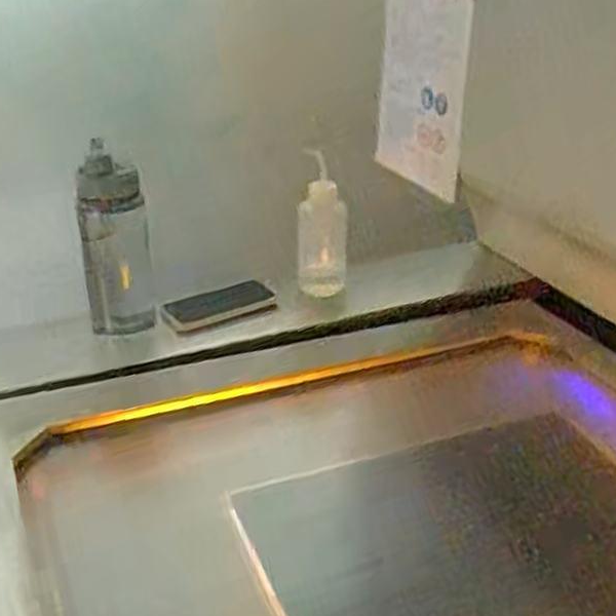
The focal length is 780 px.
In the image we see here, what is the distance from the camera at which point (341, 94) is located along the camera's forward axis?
144.9 cm

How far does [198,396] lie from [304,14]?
2.342 feet

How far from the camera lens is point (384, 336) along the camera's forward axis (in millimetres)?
1152

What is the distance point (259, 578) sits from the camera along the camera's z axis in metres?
0.759

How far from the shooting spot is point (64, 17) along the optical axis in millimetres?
1371

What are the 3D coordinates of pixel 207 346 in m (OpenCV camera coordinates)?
(-0.139, 0.054, 1.081)

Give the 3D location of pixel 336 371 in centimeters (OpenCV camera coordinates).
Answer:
(3.9, 8.8, 108.5)

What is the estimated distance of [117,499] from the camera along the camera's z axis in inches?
35.77

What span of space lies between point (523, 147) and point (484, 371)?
0.356m

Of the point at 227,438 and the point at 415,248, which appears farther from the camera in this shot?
the point at 415,248

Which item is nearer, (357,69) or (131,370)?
(131,370)

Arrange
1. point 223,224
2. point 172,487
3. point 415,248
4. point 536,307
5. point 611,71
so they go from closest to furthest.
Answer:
point 172,487 → point 611,71 → point 536,307 → point 415,248 → point 223,224

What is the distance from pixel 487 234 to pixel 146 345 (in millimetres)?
607

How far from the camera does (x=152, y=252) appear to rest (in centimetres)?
161.1

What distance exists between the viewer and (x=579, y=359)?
1153mm

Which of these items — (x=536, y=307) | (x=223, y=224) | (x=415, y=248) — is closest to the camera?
(x=536, y=307)

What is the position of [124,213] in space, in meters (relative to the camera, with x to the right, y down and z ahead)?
(-0.246, -0.127, 1.040)

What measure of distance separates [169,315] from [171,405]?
0.216m

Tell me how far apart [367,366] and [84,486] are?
0.417 m

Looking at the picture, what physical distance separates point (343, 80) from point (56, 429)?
2.717ft

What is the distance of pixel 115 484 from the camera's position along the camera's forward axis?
0.923 metres

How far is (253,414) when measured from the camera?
1.041 meters

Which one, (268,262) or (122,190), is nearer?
(122,190)
